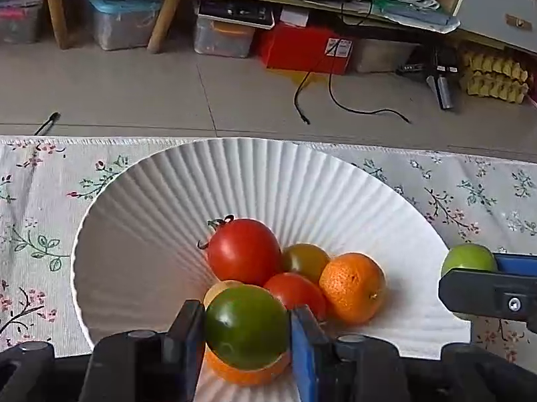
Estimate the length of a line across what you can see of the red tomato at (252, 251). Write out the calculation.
True size ≈ 4.2 cm
Edges: (205, 244), (283, 256)
Size in the image = √((283 − 205)² + (256 − 244)²) = 79 px
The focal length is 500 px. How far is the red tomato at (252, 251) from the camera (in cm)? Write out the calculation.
Distance = focal length × true size / size in the image = 500 × 4.2 / 79 = 26.6 cm
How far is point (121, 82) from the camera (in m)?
1.033
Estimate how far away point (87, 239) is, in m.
0.233
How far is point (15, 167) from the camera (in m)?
0.310
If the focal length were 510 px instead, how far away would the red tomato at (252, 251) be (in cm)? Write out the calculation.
Distance = focal length × true size / size in the image = 510 × 4.2 / 79 = 27.1 cm
